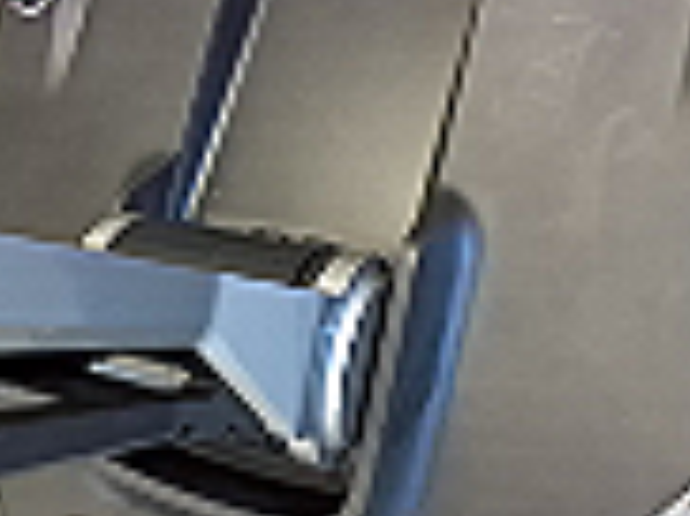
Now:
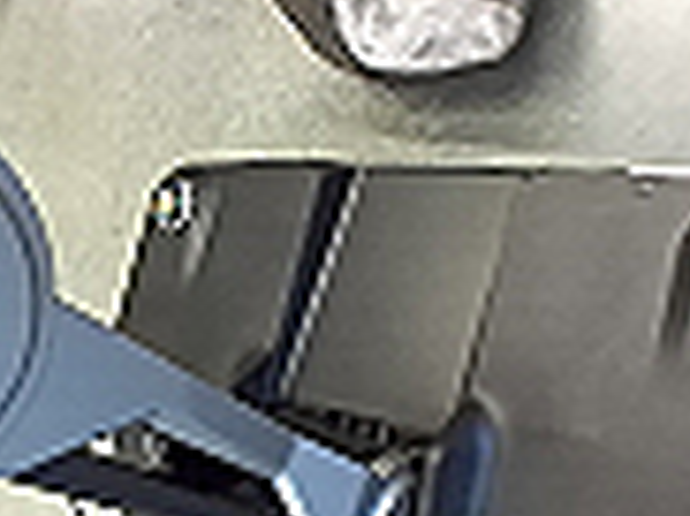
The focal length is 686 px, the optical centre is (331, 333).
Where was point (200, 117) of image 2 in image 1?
out of view
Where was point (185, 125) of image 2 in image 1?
out of view
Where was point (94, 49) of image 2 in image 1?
out of view
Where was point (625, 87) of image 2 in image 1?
out of view
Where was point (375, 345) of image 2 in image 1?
[309, 150]
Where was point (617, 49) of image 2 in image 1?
out of view
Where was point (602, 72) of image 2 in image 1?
out of view
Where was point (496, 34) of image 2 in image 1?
out of view
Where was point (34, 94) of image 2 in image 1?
out of view
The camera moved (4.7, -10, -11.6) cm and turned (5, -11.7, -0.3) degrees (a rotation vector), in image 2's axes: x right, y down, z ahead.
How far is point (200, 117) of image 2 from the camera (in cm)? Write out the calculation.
Match in image 1: out of view, so can't triangulate
Estimated depth: about 109.8 cm
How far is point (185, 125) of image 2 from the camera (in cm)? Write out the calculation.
Match in image 1: out of view, so can't triangulate
Estimated depth: about 111.8 cm
